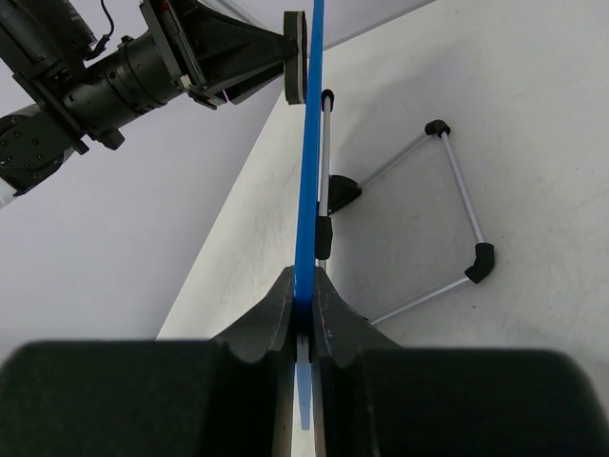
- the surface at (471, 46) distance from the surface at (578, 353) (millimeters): 274
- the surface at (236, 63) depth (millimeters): 309
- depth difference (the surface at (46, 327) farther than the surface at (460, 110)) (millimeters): 441
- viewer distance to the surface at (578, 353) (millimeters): 172
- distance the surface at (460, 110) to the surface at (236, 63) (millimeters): 190
